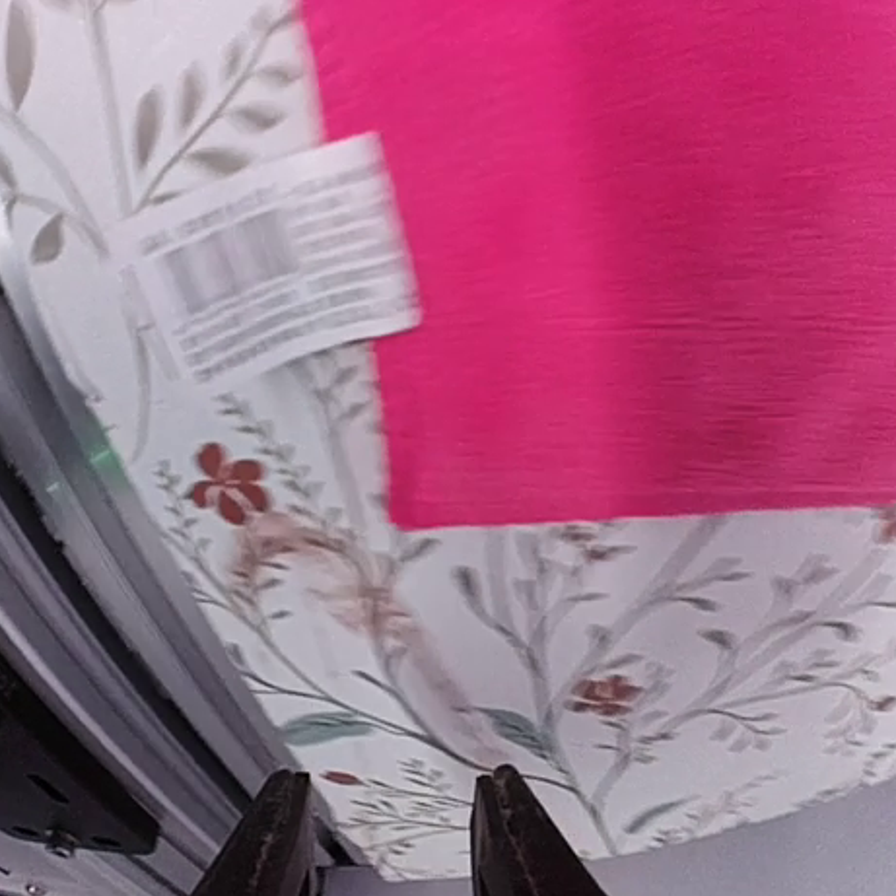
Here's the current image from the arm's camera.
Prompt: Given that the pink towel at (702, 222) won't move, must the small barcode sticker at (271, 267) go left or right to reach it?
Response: right

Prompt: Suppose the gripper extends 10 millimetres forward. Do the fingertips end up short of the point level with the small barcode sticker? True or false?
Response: true

